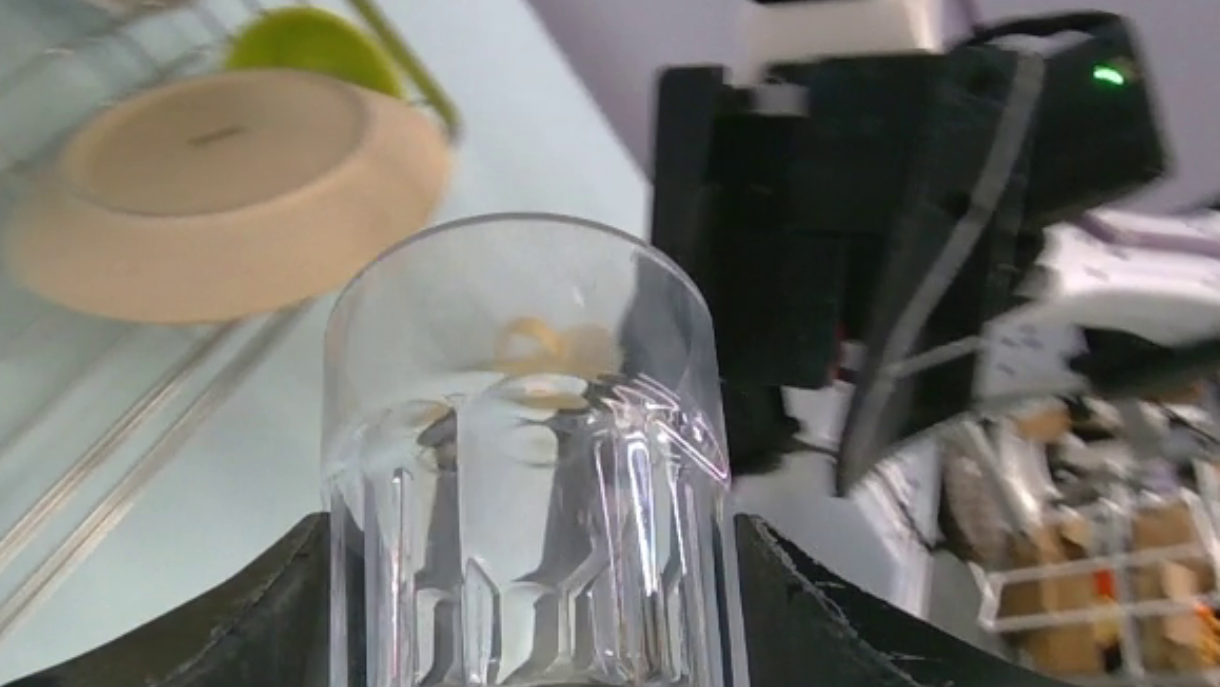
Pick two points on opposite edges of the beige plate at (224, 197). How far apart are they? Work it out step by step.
True size ≈ 20.1 cm
Edges: (4, 240), (450, 151)
Size in pixels = √((450 - 4)² + (240 - 151)²) = 455 px
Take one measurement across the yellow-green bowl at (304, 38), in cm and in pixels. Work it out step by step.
True size ≈ 8.1 cm
Edges: (239, 32), (389, 57)
Size in pixels = √((389 - 239)² + (57 - 32)²) = 152 px
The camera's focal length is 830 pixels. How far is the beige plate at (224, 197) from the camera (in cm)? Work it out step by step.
Depth = focal length × true size / size in pixels = 830 × 20.1 / 455 = 36.7 cm
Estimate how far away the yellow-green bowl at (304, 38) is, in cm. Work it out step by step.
Depth = focal length × true size / size in pixels = 830 × 8.1 / 152 = 44.2 cm
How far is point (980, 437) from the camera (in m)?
1.526
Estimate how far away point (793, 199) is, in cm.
23.3
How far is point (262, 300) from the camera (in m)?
0.323
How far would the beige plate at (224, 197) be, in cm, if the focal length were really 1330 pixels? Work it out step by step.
Depth = focal length × true size / size in pixels = 1330 × 20.1 / 455 = 58.8 cm
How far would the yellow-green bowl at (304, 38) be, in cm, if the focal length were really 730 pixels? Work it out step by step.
Depth = focal length × true size / size in pixels = 730 × 8.1 / 152 = 38.9 cm
